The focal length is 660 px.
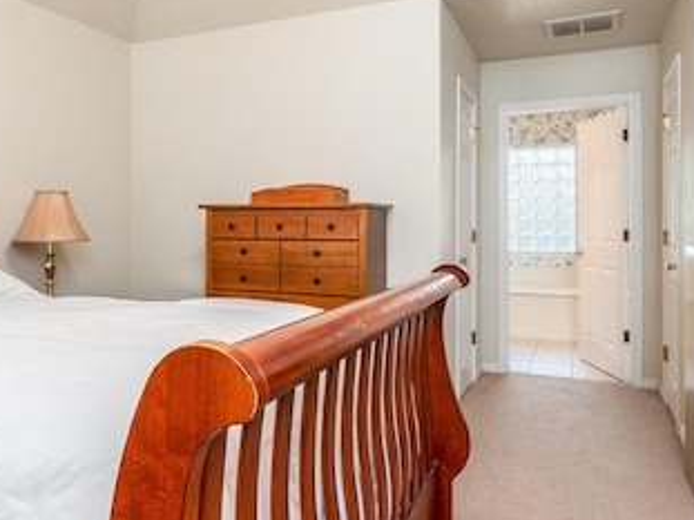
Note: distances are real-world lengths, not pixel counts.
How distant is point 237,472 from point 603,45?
4786mm

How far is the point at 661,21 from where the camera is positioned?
4419 mm

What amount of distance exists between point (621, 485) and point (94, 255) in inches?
119

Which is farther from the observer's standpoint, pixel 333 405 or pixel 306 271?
pixel 306 271

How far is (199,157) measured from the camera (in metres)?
4.23

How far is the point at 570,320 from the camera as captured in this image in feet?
22.9

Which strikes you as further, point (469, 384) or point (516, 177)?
point (516, 177)

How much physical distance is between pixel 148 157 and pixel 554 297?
4.37m

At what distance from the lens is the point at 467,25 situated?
4.34 meters

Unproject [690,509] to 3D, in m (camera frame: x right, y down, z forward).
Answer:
(1.33, 0.98, 3.16)

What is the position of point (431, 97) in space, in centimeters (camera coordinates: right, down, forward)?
(45, -92, 376)

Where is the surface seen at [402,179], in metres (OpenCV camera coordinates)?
(0.29, -0.47, 3.84)

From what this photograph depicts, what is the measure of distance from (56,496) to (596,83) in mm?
4987

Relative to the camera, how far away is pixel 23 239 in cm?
325

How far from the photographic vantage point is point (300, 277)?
11.8 feet

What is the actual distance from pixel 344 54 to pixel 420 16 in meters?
0.48

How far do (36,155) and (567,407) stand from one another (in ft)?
11.7

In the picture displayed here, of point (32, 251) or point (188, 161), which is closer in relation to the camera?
point (32, 251)

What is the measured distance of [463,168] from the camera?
4.70m

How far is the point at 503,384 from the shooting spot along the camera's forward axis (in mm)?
5080

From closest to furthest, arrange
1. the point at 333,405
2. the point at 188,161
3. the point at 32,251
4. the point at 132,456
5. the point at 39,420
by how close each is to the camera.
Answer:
the point at 132,456 → the point at 39,420 → the point at 333,405 → the point at 32,251 → the point at 188,161

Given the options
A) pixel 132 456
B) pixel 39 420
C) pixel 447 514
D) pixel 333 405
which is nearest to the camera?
pixel 132 456

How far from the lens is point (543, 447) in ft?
12.4
